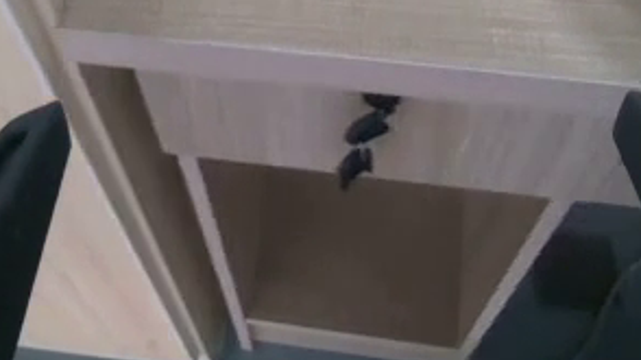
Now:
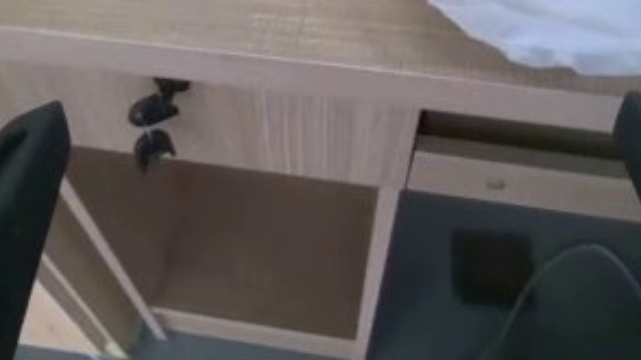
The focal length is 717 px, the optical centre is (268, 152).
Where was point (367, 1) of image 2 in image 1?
[603, 14]
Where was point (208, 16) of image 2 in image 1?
[442, 31]
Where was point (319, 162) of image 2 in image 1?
[509, 177]
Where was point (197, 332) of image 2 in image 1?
[288, 343]
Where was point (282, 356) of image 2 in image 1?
out of view
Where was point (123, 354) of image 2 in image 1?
out of view
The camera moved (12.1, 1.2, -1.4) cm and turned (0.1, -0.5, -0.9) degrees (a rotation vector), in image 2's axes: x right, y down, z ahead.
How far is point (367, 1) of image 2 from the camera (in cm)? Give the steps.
Match in image 1: (603, 14)
Lens distortion: small
Without the rotation = (603, 14) rotated by (-0.1, 0.5, 0.9) degrees = (613, 20)
Parallax in x = 613 - 367 = 246 px
Pixels from centre = 613 - 268 = 345 px
Depth = (focal length × move right - pixels from centre × move ahead) / parallax = (717 × 12.1 - 345 × (-1.4)) / 246 = (8675.7 - (-483)) / 246 = 9158.7 / 246 = 37.2 cm
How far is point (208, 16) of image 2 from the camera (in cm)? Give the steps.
Match in image 1: (442, 31)
Lens distortion: small
Without the rotation = (442, 31) rotated by (-0.1, 0.5, 0.9) degrees = (450, 35)
Parallax in x = 450 - 208 = 242 px
Pixels from centre = 450 - 268 = 182 px
Depth = (focal length × move right - pixels from centre × move ahead) / parallax = (717 × 12.1 - 182 × (-1.4)) / 242 = (8675.7 - (-254.8)) / 242 = 8930.5 / 242 = 36.9 cm
